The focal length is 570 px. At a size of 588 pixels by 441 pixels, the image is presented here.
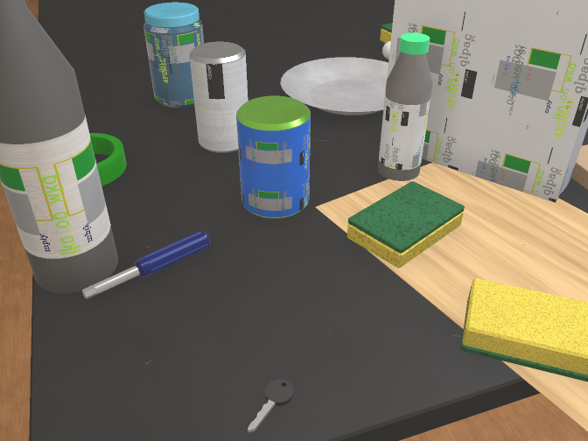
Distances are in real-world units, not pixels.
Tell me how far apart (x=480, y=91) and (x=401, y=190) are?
141 mm

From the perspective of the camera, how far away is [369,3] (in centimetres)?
127.4

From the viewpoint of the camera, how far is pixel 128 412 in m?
0.411

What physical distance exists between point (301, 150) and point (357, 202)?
0.101 metres

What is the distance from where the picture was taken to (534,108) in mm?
593

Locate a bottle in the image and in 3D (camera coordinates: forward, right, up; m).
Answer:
(406, 110), at (0.613, 0.121, 0.118)

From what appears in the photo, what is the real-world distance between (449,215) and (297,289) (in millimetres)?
171

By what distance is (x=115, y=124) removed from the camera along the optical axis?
785mm

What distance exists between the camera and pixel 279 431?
1.306ft

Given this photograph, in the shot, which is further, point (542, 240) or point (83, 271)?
point (542, 240)

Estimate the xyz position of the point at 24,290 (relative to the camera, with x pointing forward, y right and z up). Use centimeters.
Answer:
(164.1, -77.4, -20.0)

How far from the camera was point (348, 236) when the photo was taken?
572 mm

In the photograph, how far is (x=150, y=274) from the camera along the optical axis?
526mm

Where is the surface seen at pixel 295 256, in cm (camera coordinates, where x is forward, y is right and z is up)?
(55.3, 0.1, -3.5)

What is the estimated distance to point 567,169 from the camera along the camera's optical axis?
0.610 meters

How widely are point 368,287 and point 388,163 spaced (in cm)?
19.3

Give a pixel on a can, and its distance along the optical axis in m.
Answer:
(274, 156), 0.556 m

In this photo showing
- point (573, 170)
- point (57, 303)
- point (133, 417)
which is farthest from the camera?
point (573, 170)
